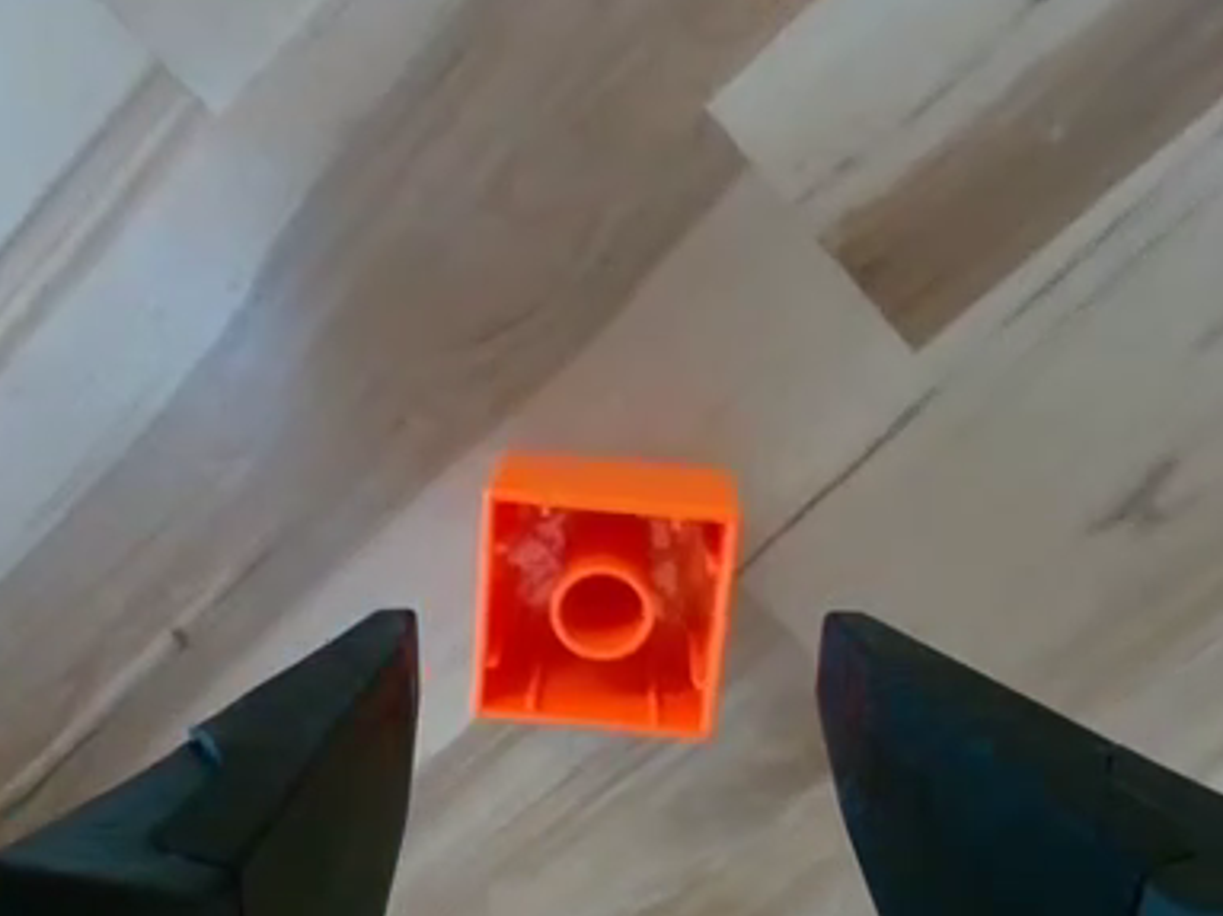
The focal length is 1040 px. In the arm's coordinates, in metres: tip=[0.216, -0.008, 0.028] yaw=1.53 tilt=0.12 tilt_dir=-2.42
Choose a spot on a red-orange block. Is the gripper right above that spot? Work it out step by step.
Red-orange block: at (608, 553)
Where the gripper would land: (636, 579)
Offset right in the picture ≈ -0.003 m
Offset up in the picture ≈ 0.004 m
Picture right, in the arm's axes = (cos(yaw), sin(yaw)) = (cos(1.53), sin(1.53)) = (0.041, 0.999)
Picture up, in the arm's axes = (-sin(yaw), cos(yaw)) = (-0.999, 0.041)
Move = offset right × picture right + offset up × picture up = -0.003 × (0.041, 0.999) + 0.004 × (-0.999, 0.041) = (-0.004, -0.003) m
New position = tip + move = (0.216, -0.008) + (-0.004, -0.003) = (0.212, -0.011) m
Distance to move = √((-0.004)² + (-0.003)²) = 0.005 m
Lined up (within 0.02 m)? 0.005 < 0.02, so yes
